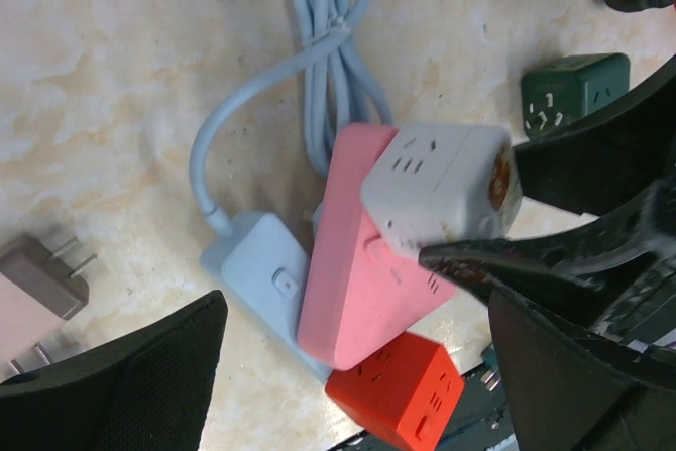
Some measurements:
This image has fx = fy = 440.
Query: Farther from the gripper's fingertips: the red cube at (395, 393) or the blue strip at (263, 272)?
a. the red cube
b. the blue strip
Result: a.
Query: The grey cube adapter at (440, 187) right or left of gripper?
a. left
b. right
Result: b.
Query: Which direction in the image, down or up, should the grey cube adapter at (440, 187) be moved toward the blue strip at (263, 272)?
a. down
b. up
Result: a.
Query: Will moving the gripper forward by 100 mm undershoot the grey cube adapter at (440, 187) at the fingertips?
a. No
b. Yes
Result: a.
